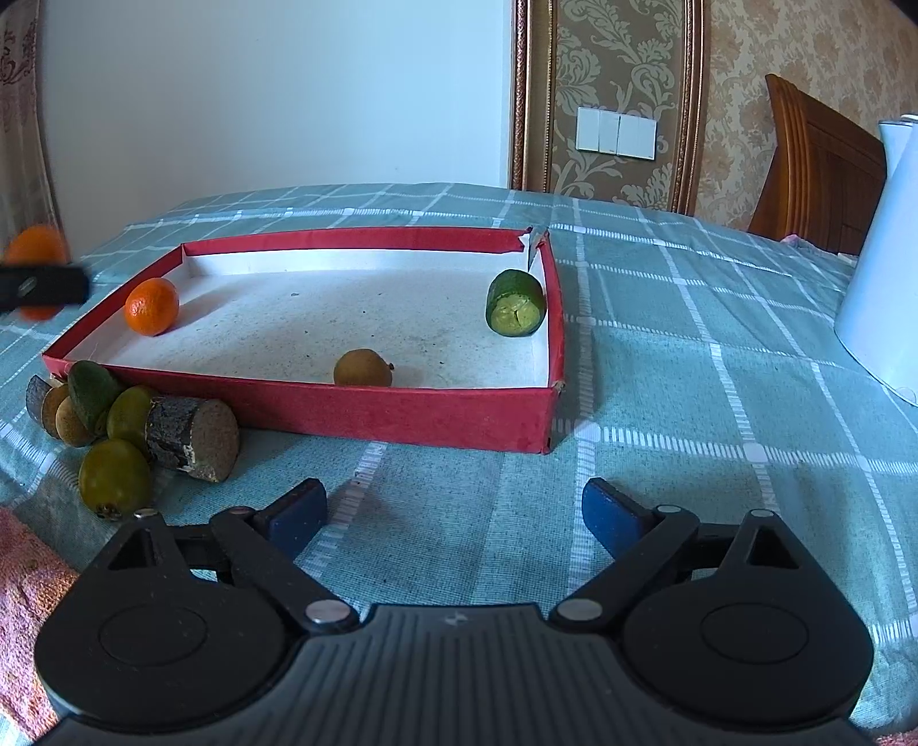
Q: After a 90-degree clockwise rotation of the image, is the small brown fruit at x=358, y=366 positioned above or below the cut green fruit at x=514, y=311?
A: above
Q: Moving the center of a region of interest from the cut green fruit at x=514, y=311 over to the small brown fruit at x=358, y=366, is the horizontal move to the left or right?
A: left
